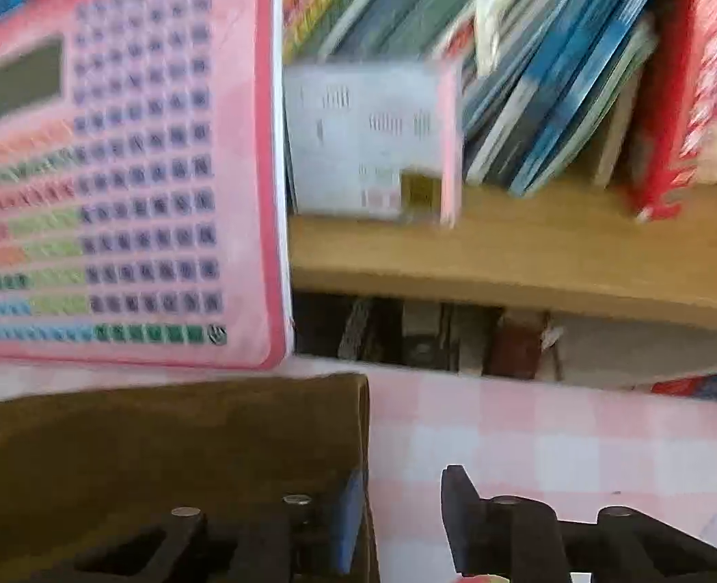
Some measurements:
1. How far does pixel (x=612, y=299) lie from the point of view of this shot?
From the viewpoint of this photo, pixel (x=612, y=299) is 0.204 m away.
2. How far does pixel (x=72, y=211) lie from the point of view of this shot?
From the viewpoint of this photo, pixel (x=72, y=211) is 0.237 m away.
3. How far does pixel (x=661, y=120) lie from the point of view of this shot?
From the viewpoint of this photo, pixel (x=661, y=120) is 0.209 m away.
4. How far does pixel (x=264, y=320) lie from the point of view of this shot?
From the viewpoint of this photo, pixel (x=264, y=320) is 0.229 m away.
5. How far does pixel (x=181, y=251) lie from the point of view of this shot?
From the viewpoint of this photo, pixel (x=181, y=251) is 0.229 m away.
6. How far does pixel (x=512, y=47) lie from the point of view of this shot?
From the viewpoint of this photo, pixel (x=512, y=47) is 0.217 m away.
